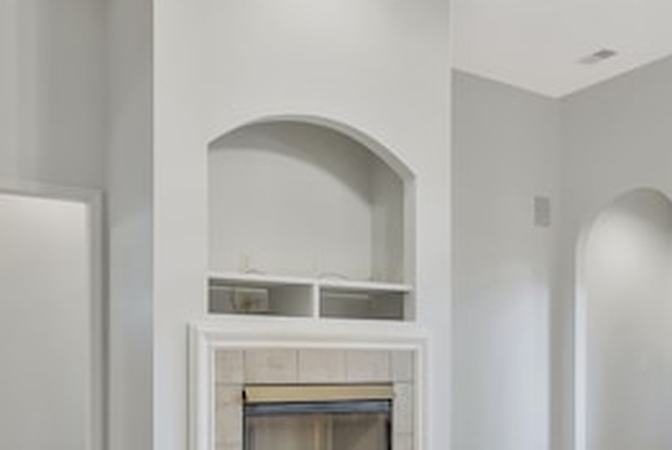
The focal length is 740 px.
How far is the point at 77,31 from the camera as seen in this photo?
446 cm

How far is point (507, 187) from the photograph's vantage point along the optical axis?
6.01 metres

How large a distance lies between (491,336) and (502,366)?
0.85 feet

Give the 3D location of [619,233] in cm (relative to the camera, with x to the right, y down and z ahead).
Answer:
(254, 12, 683)

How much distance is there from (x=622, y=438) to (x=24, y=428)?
5020 mm

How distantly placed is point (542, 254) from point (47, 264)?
12.7 ft

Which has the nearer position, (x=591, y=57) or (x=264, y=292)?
(x=264, y=292)

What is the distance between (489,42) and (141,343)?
3.23m

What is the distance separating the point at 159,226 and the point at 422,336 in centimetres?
163

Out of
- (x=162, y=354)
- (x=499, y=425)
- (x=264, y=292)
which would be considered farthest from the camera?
(x=499, y=425)

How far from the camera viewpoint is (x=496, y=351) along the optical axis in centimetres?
571

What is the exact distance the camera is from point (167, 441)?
345 centimetres

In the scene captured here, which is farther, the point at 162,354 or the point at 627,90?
the point at 627,90

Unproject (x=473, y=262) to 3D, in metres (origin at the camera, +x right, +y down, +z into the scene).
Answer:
(1.05, 0.31, 5.73)

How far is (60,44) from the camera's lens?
173 inches

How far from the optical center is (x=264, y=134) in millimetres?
4582

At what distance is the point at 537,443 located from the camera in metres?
5.81

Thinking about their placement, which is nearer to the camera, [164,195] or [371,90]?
[164,195]

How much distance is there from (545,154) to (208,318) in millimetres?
3675

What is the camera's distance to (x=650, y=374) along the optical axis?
6.81m

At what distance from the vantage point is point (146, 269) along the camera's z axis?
3.65 meters

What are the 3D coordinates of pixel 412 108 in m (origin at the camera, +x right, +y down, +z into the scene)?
(0.44, -0.65, 4.52)

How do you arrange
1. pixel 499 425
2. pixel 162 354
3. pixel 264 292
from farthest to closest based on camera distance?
1. pixel 499 425
2. pixel 264 292
3. pixel 162 354
